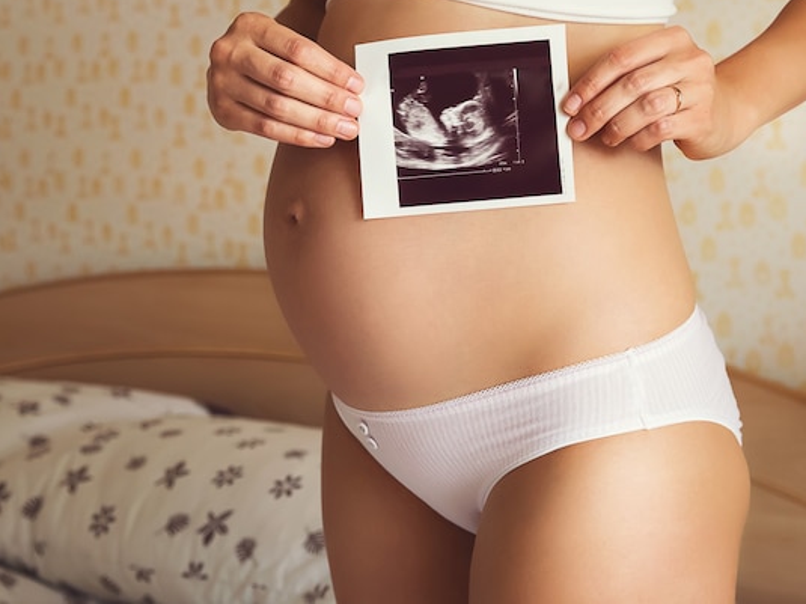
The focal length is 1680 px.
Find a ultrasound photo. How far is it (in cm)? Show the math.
Location: (464, 122)
Edges: (360, 143), (567, 88)
Span in the image = sqrt((567 - 360)^2 + (143 - 88)^2) = 214 px
Physical span ≈ 14.1 cm
Distance = focal length * physical span / span in the image = 1680 * 14.1 / 214 = 110.7 cm
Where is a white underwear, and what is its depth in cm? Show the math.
Location: (547, 417)
Edges: (381, 463), (725, 366)
Span in the image = sqrt((725 - 381)^2 + (463 - 366)^2) = 357 px
Physical span ≈ 23.1 cm
Distance = focal length * physical span / span in the image = 1680 * 23.1 / 357 = 108.7 cm
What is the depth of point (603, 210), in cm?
108.6
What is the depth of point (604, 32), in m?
1.120
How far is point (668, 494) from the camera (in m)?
1.044
